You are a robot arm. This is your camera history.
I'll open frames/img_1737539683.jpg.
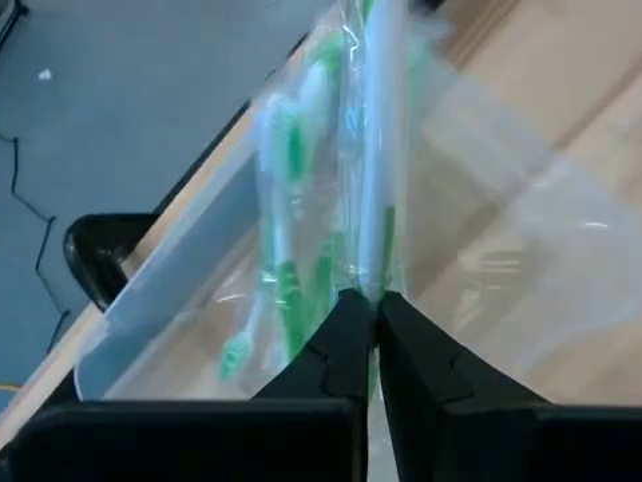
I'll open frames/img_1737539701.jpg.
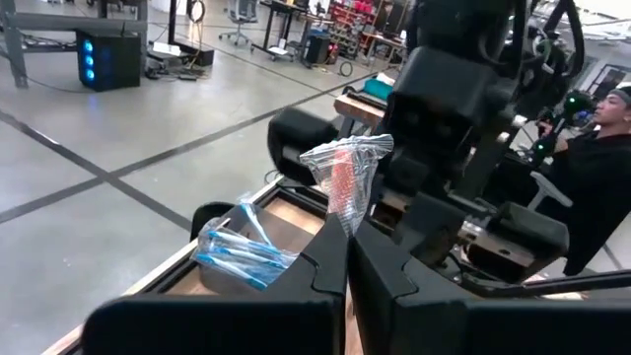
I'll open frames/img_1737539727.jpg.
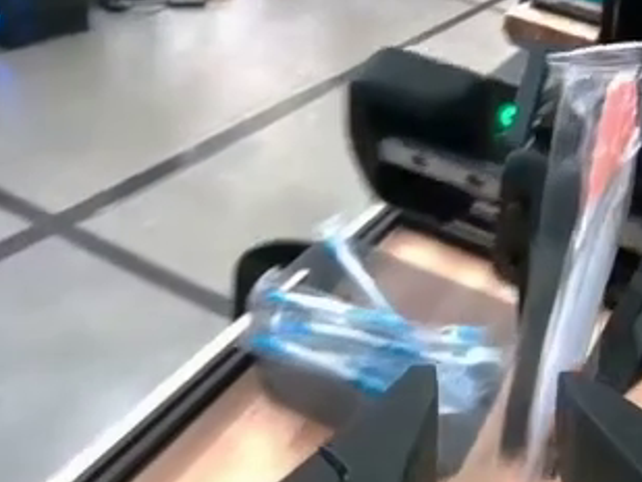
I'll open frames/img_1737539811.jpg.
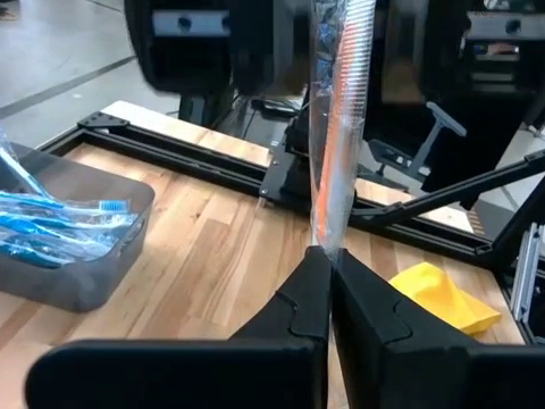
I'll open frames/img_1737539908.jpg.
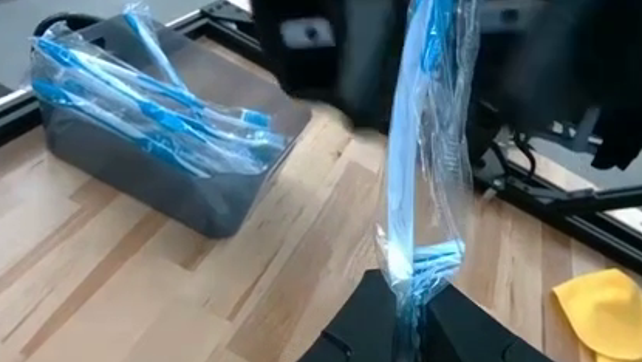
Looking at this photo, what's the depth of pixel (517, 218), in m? About 0.629 m.
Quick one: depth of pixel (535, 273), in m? Close to 0.556 m.
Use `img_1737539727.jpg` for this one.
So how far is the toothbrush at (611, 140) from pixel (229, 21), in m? Around 4.149 m.
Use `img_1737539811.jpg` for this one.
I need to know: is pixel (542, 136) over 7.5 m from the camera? No
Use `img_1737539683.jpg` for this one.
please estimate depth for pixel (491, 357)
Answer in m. Depth: 0.218 m.
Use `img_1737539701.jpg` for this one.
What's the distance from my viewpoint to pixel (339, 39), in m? Pixel (339, 39) sits about 5.676 m away.
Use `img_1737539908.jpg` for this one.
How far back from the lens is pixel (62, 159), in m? Maybe 0.432 m.
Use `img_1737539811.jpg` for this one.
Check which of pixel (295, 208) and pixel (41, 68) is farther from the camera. Probably pixel (41, 68).
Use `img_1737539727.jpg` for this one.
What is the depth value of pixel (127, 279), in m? About 2.058 m from the camera.
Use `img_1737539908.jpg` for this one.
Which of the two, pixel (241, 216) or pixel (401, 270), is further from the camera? Pixel (241, 216) is more distant.
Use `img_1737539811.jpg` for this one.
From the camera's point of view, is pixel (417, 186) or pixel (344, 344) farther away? Looks like pixel (417, 186).
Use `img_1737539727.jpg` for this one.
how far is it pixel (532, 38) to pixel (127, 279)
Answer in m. Approximately 1.307 m.
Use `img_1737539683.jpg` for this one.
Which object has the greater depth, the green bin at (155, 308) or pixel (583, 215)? That would be the green bin at (155, 308).
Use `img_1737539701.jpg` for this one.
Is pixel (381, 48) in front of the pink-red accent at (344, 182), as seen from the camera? No
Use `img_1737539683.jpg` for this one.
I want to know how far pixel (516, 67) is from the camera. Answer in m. It's about 0.211 m away.
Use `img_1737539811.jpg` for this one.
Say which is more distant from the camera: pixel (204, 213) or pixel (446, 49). I think pixel (204, 213).
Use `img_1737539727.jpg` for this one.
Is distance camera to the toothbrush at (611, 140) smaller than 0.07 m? No
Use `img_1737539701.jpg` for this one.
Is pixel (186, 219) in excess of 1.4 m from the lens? Yes
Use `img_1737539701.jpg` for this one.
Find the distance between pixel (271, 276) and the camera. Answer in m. About 0.477 m from the camera.
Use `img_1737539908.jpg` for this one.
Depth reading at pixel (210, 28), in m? 0.668 m from the camera.
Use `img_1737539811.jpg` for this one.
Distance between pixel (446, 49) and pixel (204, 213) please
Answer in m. About 0.453 m, straight-line.
